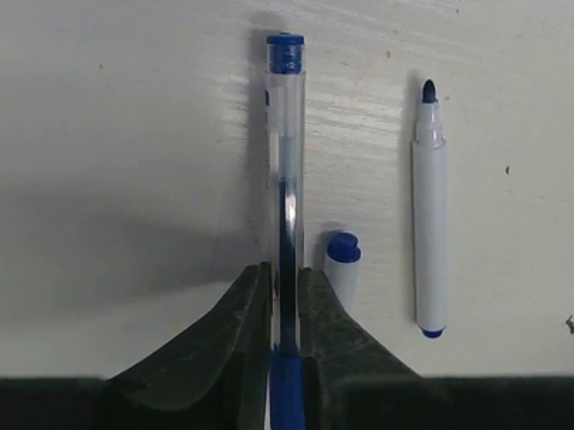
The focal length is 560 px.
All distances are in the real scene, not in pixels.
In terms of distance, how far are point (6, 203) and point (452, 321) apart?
14.5cm

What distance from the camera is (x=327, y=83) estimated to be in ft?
0.439

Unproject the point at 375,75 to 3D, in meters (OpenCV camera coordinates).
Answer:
(0.022, -0.034, 0.137)

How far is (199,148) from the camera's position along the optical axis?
132 mm

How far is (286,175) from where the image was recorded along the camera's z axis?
0.139 meters

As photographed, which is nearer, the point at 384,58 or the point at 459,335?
the point at 384,58

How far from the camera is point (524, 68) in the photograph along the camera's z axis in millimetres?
150

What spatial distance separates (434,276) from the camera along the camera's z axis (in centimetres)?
17.2

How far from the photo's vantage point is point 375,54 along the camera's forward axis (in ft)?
0.440

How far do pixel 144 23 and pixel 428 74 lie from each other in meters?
0.071

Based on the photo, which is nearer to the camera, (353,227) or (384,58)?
(384,58)

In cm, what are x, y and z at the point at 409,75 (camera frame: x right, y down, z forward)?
(3.1, -3.5, 14.0)

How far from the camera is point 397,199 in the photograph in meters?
0.158

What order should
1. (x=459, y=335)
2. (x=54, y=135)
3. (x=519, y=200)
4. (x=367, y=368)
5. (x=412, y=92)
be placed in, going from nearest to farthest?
(x=367, y=368) < (x=54, y=135) < (x=412, y=92) < (x=519, y=200) < (x=459, y=335)

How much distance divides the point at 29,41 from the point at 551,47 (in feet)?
0.428

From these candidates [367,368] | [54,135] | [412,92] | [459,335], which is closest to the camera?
[367,368]

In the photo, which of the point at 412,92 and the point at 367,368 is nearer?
the point at 367,368

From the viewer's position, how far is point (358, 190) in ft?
0.499

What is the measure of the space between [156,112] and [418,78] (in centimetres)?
6.6

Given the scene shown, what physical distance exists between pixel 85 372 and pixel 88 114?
73mm

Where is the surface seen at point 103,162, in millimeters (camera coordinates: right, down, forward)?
(-41, -12, 126)

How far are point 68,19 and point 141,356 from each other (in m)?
0.091

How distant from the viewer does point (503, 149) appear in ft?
0.533
